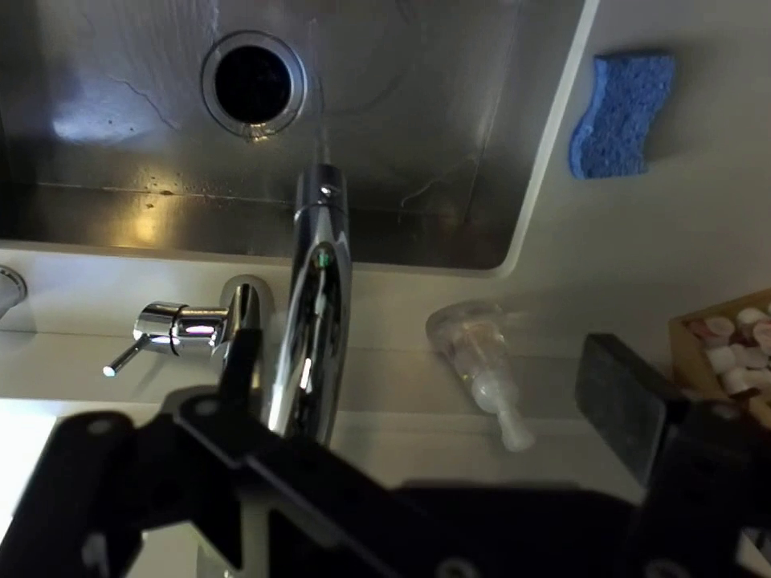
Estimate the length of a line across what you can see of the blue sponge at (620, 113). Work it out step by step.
Real size ≈ 6.3 cm
Opposite edges: (588, 104), (653, 123)
Size in the image = √((653 - 588)² + (123 - 104)²) = 68 px
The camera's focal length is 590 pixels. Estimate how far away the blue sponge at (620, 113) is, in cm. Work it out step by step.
Distance from the camera = focal length · real size / size in the image = 590 · 6.3 / 68 = 54.7 cm
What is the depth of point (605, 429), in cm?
14.8
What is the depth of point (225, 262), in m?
0.598
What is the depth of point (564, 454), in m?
0.588
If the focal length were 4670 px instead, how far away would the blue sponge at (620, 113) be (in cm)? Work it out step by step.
Distance from the camera = focal length · real size / size in the image = 4670 · 6.3 / 68 = 432.7 cm
